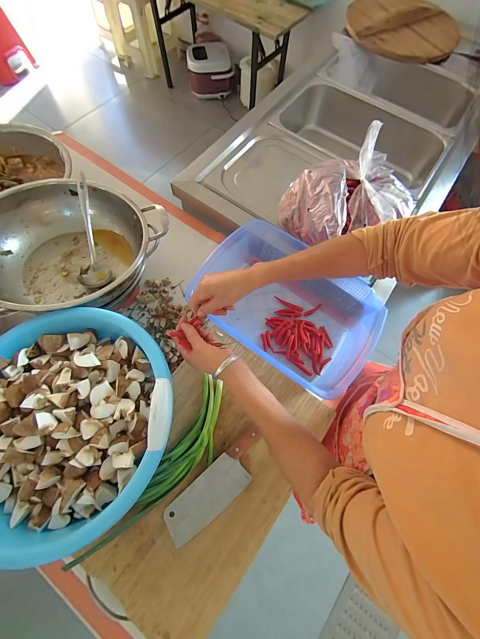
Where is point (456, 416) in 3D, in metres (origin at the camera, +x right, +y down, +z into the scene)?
(0.169, 0.075, 0.200)

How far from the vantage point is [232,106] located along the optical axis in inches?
72.03

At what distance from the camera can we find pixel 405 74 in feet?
3.083

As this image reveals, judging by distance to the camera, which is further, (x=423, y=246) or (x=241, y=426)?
(x=241, y=426)

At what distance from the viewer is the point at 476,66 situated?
0.922 meters

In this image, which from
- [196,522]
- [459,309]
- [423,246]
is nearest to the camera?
[459,309]

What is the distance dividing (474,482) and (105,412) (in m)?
0.422

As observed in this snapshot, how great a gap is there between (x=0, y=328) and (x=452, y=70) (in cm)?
155.9

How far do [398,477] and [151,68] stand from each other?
2.567 m

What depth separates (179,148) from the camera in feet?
5.783

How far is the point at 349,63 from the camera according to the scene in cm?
93.4

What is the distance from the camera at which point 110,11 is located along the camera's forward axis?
5.175ft

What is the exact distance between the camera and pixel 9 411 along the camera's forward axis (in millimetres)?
379

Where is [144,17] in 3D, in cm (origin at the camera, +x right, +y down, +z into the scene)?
(-56.1, -176.7, 149.6)

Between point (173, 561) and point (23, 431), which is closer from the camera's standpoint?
point (23, 431)

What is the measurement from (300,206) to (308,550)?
51.07 inches

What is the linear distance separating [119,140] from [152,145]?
20.7 cm

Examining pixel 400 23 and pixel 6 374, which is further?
pixel 400 23

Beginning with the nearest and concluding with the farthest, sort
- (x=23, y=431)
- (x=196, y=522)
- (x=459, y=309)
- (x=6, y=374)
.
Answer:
1. (x=459, y=309)
2. (x=23, y=431)
3. (x=6, y=374)
4. (x=196, y=522)

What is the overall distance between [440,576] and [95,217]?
0.748 meters

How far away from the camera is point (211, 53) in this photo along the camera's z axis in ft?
5.339

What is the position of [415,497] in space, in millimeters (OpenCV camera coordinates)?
(129, 131, 188)

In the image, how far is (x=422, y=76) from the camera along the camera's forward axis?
921mm
